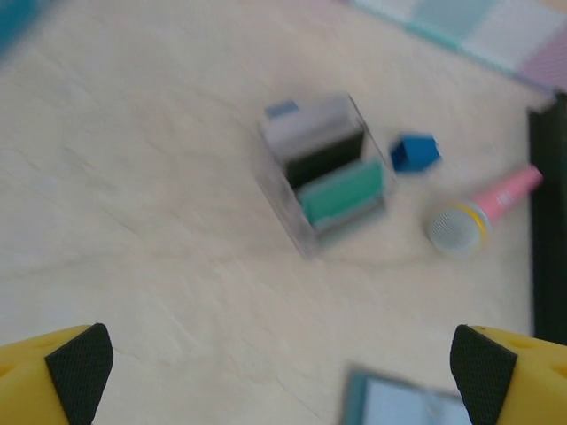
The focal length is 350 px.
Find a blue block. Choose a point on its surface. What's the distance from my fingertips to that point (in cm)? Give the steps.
Where the fingertips would meet: at (281, 345), depth ~ 9.3 cm
Blue block: at (414, 154), depth ~ 36.4 cm
Forward = object depth - fingertip depth = 36.4 - 9.3 = 27.1 cm
Right of the fingertips ~ 14.2 cm
Down from the fingertips ~ -9.7 cm
Total distance = sqrt(forward**2 + right**2 + down**2) = sqrt(27.1**2 + 14.2**2 + (-9.7)**2) = 32.1 cm
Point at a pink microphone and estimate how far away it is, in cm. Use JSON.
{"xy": [459, 230], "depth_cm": 32.8}
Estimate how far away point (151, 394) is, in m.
0.27
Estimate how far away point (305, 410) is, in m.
0.29
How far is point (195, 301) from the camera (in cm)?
30.2
